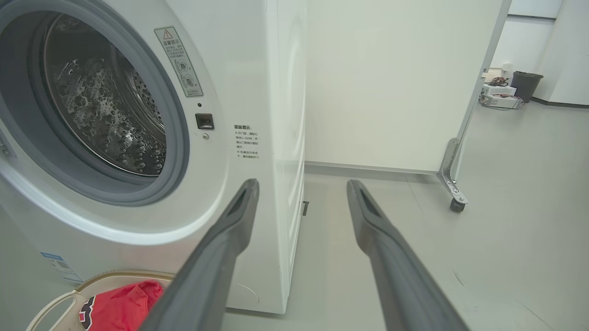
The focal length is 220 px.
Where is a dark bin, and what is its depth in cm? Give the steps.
Pixel: (524, 84)
Endpoints: (513, 77), (535, 90)
Size in the image = √((535 − 513)² + (90 − 77)²) = 26 px
True size ≈ 27.3 cm
Depth = focal length × true size / size in the image = 220 × 27.3 / 26 = 231.0 cm
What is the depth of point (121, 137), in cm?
58.4
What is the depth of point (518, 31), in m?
2.268
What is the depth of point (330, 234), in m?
0.722
